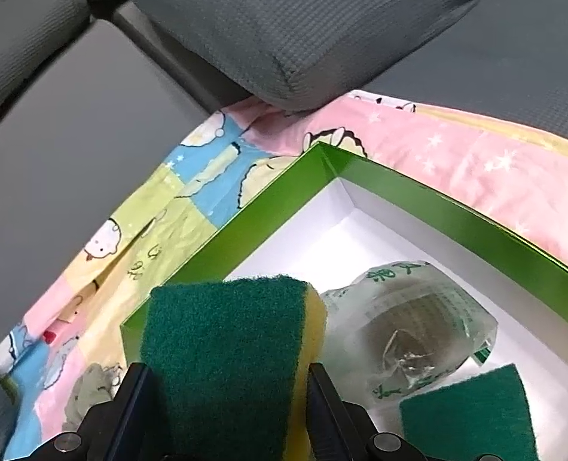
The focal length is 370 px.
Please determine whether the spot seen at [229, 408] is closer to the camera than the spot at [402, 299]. yes
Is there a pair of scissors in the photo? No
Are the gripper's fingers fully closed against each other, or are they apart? Apart, around an object
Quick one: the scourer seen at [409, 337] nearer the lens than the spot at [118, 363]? yes
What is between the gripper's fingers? A green and yellow sponge
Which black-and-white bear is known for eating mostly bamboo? The giant panda
